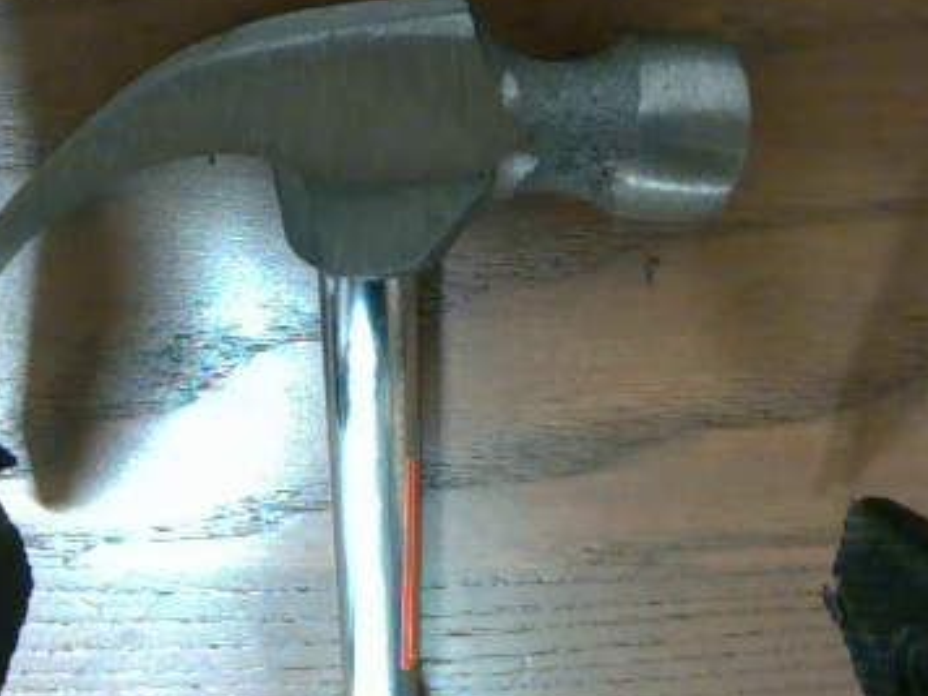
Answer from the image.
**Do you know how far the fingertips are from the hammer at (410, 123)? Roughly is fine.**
0.05 m

